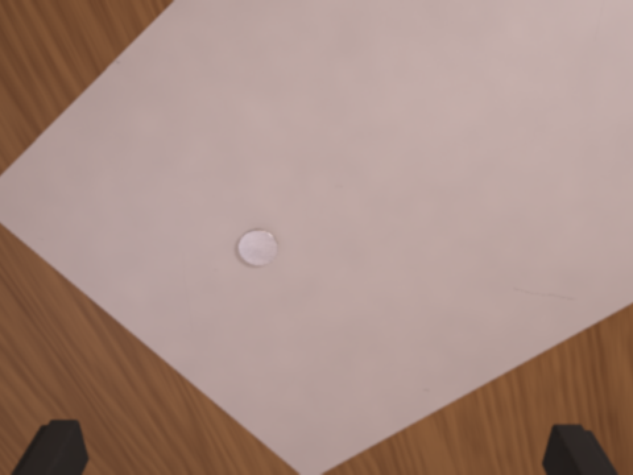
Input: camera to the spot at (x=40, y=56) distance pls
Output: 25.3 centimetres.
Input: At what distance from the camera does the spot at (x=238, y=432) appear?
Output: 36.8 centimetres.
Input: Any idea how far the coin at (x=259, y=247) is from the spot at (x=40, y=56)?
Output: 14.6 centimetres.
Input: Can you tell if the spot at (x=570, y=352) is closer to the camera than the spot at (x=81, y=7)? Write 1 for yes and 0 for no.
Output: 0
Input: Camera distance of the coin at (x=259, y=247)?
Output: 29.8 centimetres.
Input: What is the distance between the camera and the spot at (x=234, y=193)?
Output: 28.5 centimetres.
